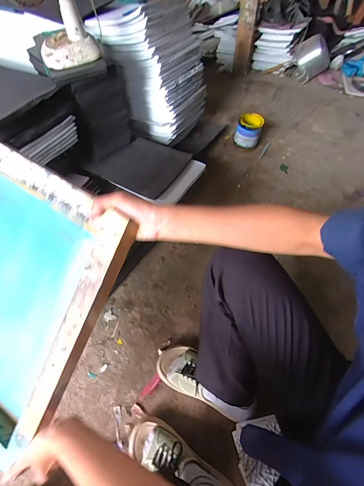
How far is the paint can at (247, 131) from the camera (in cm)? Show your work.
Opposite edges: (255, 112), (243, 149)
Real size ≈ 17.3 cm
Size in pixels = √((255 - 243)² + (149 - 112)²) = 39 px
Focal length ≈ 260 px
Distance from the camera = focal length × real size / size in pixels = 260 × 17.3 / 39 = 115.3 cm
